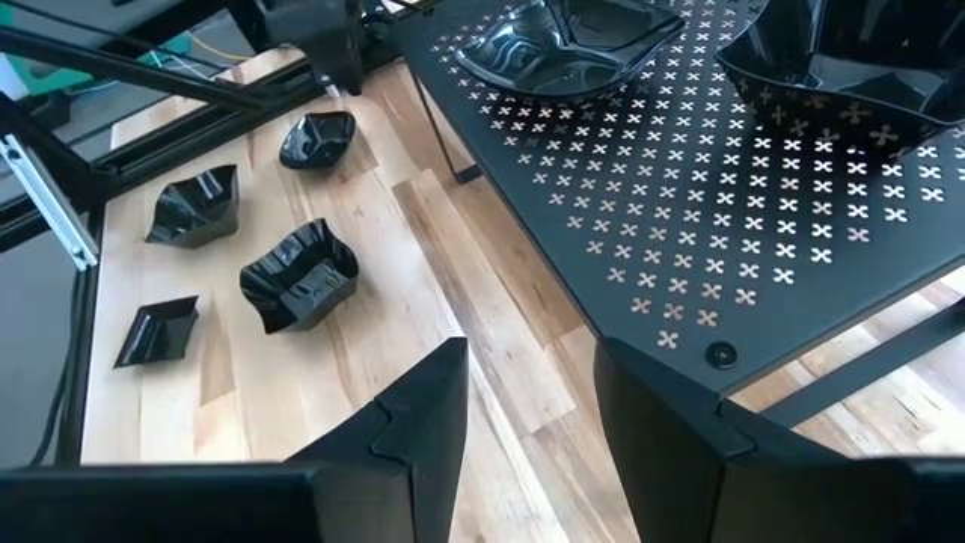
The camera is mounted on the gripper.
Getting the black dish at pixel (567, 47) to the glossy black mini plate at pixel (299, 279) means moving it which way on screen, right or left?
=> Left
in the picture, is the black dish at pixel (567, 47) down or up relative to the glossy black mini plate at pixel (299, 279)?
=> Up
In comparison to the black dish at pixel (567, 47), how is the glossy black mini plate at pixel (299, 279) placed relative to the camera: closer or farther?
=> Farther
